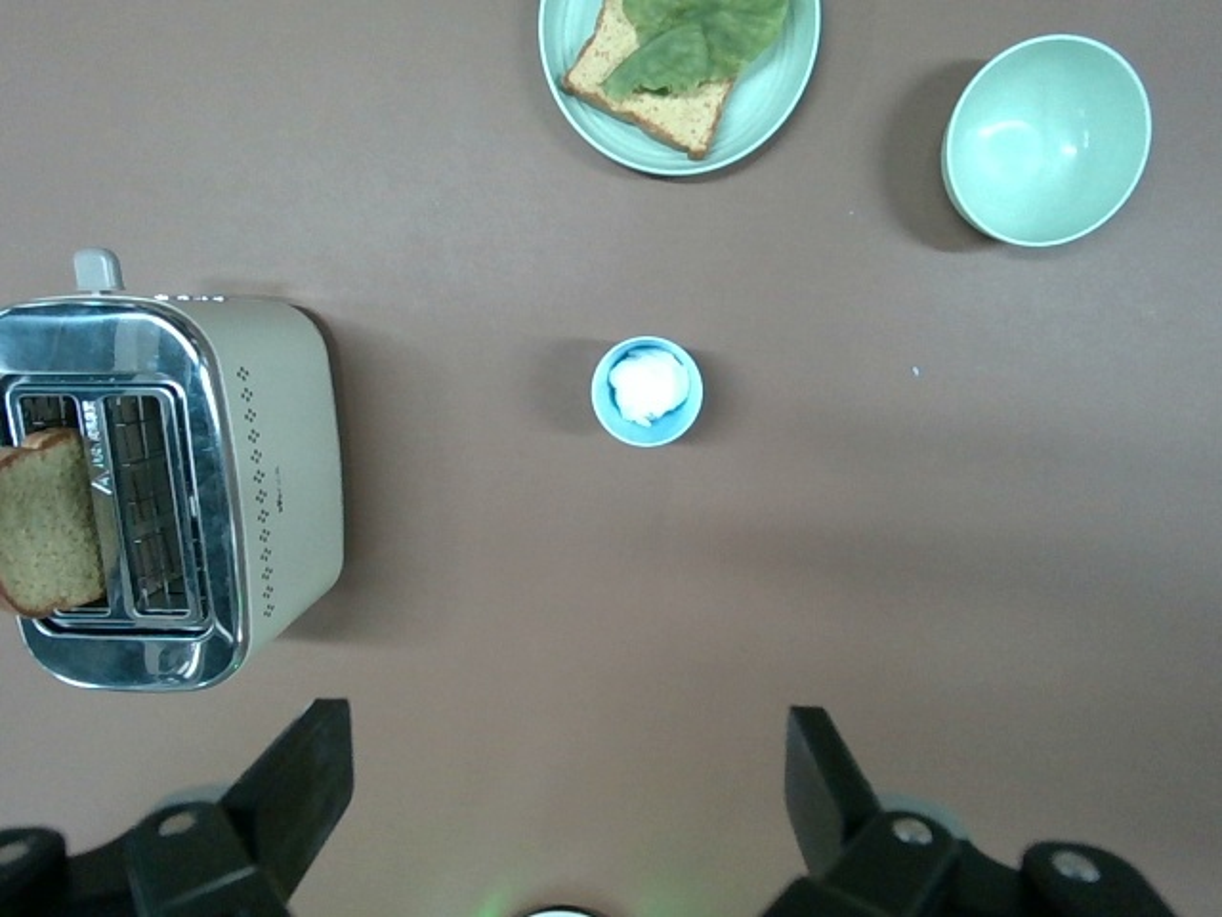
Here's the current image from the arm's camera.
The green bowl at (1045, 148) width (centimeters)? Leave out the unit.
13.4
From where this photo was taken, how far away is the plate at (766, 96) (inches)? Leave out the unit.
21.2
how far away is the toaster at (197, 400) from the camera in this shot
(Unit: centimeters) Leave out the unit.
44.0
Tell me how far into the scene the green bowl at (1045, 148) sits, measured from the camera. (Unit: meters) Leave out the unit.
0.537
